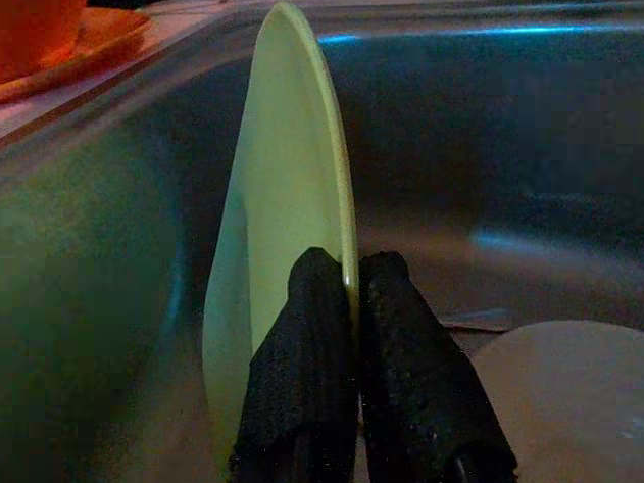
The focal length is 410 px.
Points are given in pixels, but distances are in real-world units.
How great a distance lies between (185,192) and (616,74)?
0.268 meters

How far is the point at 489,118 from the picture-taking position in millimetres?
275

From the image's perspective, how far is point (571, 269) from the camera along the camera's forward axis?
31.1cm

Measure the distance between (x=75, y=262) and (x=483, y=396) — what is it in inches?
8.15

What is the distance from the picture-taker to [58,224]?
199 mm

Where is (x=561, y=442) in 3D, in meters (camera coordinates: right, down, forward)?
(0.146, 0.123, 0.250)

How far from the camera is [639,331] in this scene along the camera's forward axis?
27.7 centimetres

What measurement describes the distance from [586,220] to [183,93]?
29.4 cm

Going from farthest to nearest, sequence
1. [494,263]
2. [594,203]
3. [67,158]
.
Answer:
1. [494,263]
2. [594,203]
3. [67,158]

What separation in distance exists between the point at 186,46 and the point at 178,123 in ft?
0.249

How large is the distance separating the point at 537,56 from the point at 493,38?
2.8cm

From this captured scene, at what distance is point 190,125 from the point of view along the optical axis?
0.262m

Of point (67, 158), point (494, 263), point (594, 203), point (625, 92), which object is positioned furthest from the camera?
point (494, 263)

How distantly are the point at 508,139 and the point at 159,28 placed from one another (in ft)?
0.931

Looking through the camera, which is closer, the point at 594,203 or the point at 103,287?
the point at 103,287

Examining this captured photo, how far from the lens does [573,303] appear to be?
0.994 feet

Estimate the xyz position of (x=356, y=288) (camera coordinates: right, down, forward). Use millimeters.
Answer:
(7, 9, 83)

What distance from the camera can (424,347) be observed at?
6.5 cm

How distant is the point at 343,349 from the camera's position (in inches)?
2.68

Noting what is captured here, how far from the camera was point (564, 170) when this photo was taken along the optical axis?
0.916 feet

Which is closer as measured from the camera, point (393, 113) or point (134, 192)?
point (134, 192)

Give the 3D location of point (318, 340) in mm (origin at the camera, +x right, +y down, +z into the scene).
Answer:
(0, 16, 67)
